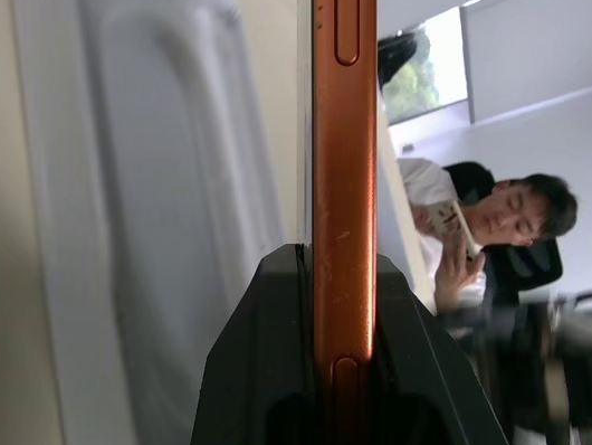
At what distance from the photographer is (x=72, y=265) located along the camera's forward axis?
0.332 feet

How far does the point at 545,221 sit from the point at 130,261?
1090 millimetres

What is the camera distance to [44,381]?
9.0 cm

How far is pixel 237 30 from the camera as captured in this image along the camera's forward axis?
8.98 inches

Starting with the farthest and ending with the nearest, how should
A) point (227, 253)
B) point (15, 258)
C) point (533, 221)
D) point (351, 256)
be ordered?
point (533, 221) → point (227, 253) → point (15, 258) → point (351, 256)

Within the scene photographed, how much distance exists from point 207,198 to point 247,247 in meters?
0.030

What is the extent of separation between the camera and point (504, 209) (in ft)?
3.417

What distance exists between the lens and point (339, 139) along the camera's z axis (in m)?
0.063

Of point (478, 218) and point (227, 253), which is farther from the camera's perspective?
point (478, 218)

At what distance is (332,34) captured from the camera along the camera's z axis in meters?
0.065

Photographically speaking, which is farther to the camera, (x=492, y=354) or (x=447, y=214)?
(x=447, y=214)

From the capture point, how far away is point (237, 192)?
0.623 feet

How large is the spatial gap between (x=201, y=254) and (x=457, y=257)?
3.113 feet

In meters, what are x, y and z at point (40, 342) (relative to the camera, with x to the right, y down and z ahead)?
(-0.054, 0.026, 0.091)

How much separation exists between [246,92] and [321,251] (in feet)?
0.578

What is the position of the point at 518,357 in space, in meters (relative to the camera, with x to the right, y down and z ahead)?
(0.100, 0.061, 0.201)

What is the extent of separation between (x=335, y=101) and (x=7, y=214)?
0.075 m

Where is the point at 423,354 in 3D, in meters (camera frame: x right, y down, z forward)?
(0.018, 0.019, 0.063)

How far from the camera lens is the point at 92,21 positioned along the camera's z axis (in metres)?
0.127

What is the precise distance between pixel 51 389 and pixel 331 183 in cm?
7.5

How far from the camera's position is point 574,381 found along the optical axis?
0.616 feet

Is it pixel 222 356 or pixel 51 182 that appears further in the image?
pixel 51 182

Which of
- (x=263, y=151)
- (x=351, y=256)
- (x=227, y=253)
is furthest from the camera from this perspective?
(x=263, y=151)
